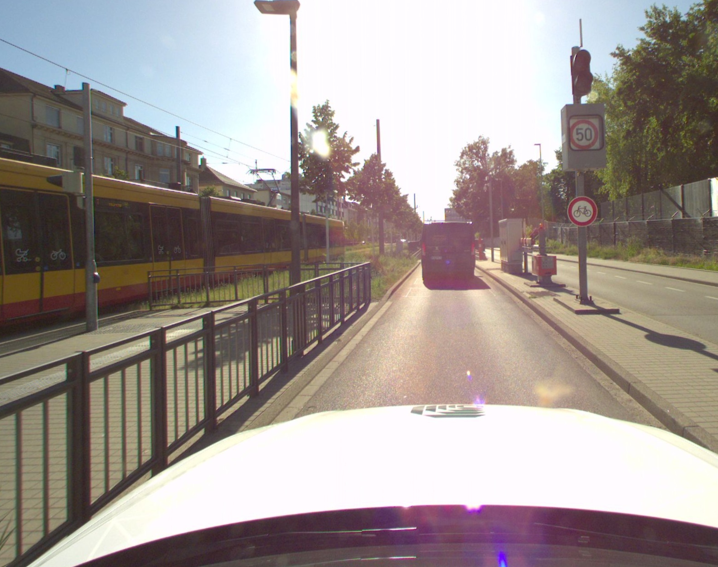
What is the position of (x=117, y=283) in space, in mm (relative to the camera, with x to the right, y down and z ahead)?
(-5645, -80, 12065)

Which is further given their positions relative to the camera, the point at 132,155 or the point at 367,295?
the point at 132,155

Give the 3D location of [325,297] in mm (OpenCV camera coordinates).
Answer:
(-438, 197, 6921)

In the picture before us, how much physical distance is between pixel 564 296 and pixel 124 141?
60672 mm

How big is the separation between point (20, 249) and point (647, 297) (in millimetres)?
13261

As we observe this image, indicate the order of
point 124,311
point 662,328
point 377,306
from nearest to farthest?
point 662,328
point 377,306
point 124,311

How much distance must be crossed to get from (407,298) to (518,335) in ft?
15.4

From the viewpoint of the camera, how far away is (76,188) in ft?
29.7

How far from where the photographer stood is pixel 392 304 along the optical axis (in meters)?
10.2

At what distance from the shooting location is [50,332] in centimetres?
910

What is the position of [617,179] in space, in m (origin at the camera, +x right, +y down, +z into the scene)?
(28.89, -11.20, 44.04)

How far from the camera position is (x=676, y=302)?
28.8 feet

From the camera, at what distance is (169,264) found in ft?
46.2

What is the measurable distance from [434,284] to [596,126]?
24.5 feet

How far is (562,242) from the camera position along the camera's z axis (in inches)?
1510

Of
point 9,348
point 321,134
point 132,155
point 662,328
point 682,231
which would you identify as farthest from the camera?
point 132,155

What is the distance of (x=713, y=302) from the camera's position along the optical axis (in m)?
8.60

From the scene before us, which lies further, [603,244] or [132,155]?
[132,155]

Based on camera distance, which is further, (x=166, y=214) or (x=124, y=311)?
(x=166, y=214)

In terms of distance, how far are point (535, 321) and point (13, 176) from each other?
32.6 ft

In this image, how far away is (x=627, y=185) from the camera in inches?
1854

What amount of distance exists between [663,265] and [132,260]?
19530mm

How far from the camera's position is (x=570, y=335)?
6.12 m
